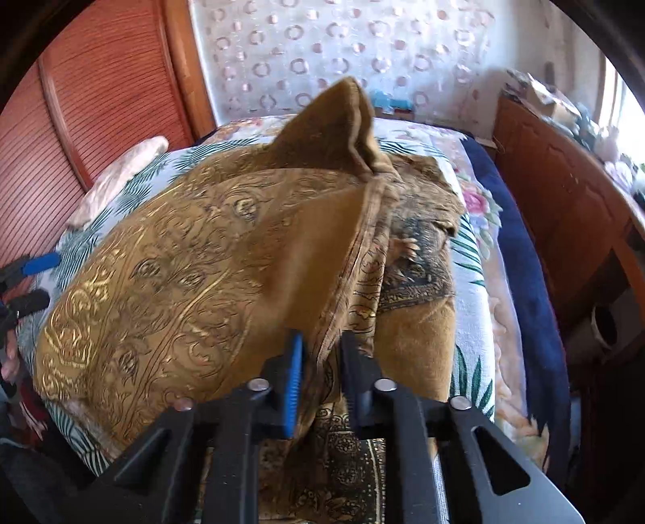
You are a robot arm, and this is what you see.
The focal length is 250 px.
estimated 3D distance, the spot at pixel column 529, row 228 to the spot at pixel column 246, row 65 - 7.6 ft.
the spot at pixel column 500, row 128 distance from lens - 4.2 ft.
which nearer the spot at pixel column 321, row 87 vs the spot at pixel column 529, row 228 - The spot at pixel column 529, row 228.
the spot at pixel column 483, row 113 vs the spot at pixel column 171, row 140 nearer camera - The spot at pixel column 171, row 140.
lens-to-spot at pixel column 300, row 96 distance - 5.4 ft.
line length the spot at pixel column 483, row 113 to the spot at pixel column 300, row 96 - 4.8 ft.
